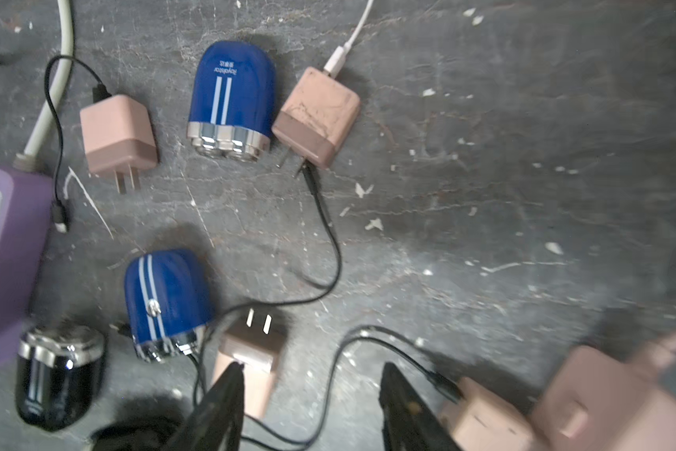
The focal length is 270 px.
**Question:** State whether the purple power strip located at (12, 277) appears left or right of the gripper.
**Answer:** left

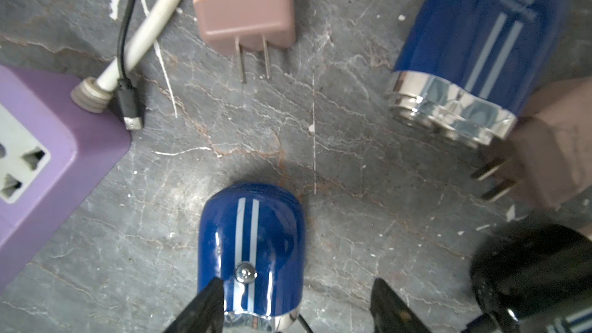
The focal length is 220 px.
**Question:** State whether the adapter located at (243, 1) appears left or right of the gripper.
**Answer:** left

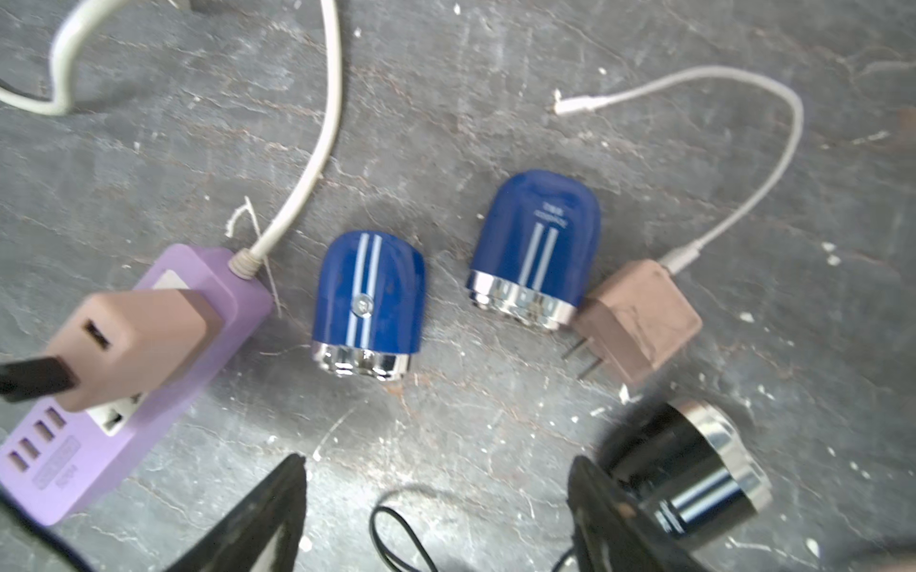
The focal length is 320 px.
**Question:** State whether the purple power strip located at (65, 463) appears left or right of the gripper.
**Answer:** left

